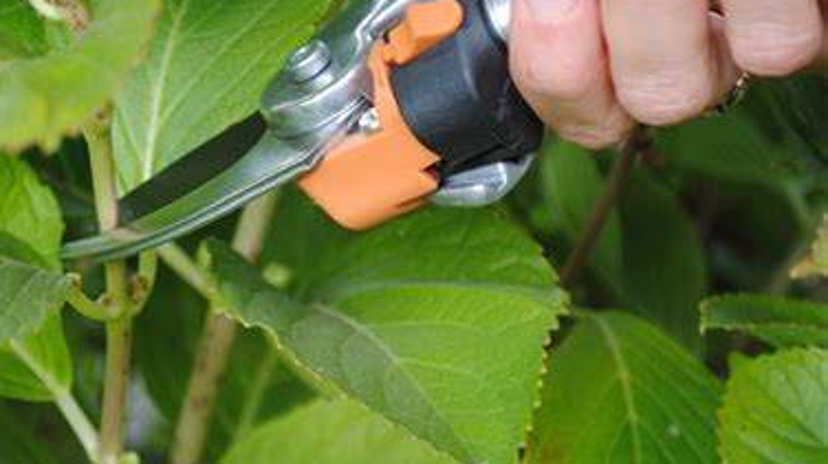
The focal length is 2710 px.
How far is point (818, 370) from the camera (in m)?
0.585
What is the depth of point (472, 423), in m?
0.553
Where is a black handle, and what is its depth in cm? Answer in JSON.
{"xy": [467, 95], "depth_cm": 53.9}
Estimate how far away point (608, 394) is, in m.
0.648
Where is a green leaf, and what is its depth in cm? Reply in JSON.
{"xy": [421, 328], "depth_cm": 58.8}
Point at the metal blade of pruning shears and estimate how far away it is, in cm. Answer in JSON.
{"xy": [199, 192], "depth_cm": 55.1}
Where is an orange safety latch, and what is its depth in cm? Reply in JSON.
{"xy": [393, 146], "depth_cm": 54.7}
